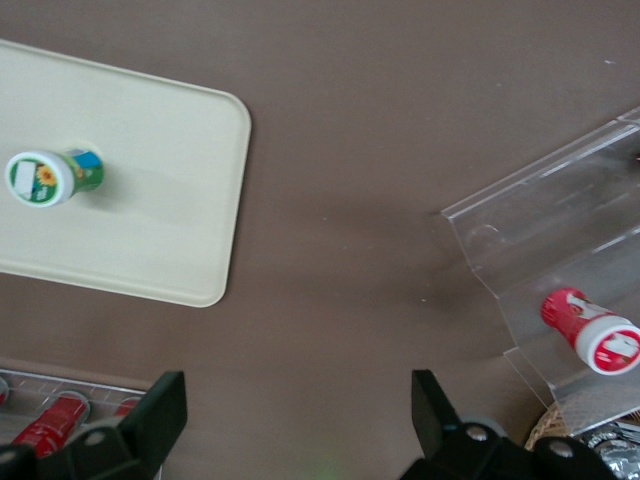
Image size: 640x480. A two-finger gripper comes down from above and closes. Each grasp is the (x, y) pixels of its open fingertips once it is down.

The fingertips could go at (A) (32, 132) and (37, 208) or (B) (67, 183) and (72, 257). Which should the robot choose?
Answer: A

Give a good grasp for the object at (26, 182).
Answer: [[38, 138], [70, 209]]

